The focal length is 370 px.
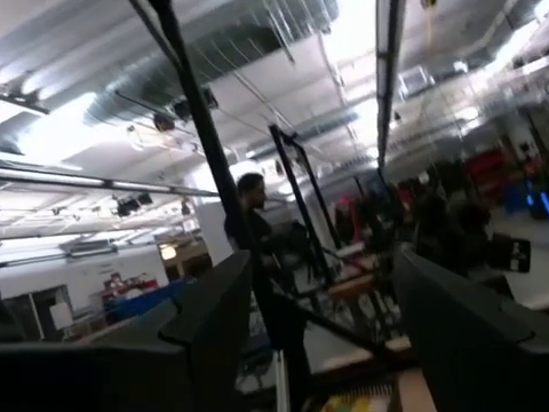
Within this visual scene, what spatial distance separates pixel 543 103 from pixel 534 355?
626.5cm

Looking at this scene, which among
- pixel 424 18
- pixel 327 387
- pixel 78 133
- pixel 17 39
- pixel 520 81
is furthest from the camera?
pixel 520 81

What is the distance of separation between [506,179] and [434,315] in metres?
5.945

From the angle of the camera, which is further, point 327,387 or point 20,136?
point 20,136

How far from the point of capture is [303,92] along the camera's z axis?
4.427 m

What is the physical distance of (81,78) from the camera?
2.632 m

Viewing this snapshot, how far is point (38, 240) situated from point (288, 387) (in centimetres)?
515.7

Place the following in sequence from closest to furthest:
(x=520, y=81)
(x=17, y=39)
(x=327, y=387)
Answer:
1. (x=327, y=387)
2. (x=17, y=39)
3. (x=520, y=81)

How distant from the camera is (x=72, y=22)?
2110 mm

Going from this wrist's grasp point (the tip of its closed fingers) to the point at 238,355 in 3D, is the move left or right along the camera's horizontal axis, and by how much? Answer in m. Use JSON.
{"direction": "left", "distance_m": 0.025}

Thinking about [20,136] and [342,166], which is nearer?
[20,136]

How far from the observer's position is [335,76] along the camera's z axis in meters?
4.222

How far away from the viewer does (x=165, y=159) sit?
15.764 ft

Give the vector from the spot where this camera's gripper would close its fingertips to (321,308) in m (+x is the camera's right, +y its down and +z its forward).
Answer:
(0.266, 0.586, 2.082)

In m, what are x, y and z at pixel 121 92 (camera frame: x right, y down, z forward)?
(-1.188, -0.888, 2.948)

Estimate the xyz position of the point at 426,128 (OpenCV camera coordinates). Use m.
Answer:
(2.164, -1.101, 5.196)

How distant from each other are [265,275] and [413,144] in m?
4.935

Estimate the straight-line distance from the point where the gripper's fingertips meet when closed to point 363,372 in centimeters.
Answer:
75.8

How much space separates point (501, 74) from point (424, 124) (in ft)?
4.016

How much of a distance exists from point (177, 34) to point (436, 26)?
13.504 ft

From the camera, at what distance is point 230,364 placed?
0.275ft

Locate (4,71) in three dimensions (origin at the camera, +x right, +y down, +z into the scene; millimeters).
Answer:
(-1652, -822, 2335)

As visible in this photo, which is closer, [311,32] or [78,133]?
[311,32]

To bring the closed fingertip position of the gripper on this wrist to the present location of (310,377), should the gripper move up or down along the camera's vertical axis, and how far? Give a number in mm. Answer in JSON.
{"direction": "down", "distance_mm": 367}

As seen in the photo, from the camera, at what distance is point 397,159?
5.259 meters

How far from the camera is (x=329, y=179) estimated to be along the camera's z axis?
526.8 cm

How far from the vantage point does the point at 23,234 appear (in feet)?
15.897
